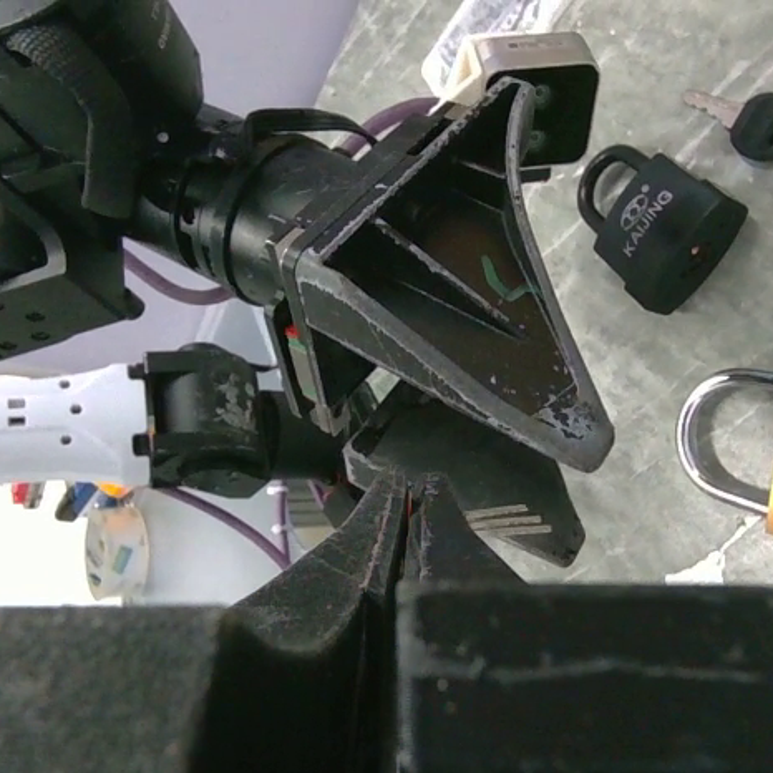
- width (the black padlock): 5.0 centimeters.
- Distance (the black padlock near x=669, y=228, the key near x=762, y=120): 5.8 centimeters.
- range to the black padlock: 30.3 centimeters.
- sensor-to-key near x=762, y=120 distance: 29.7 centimeters.
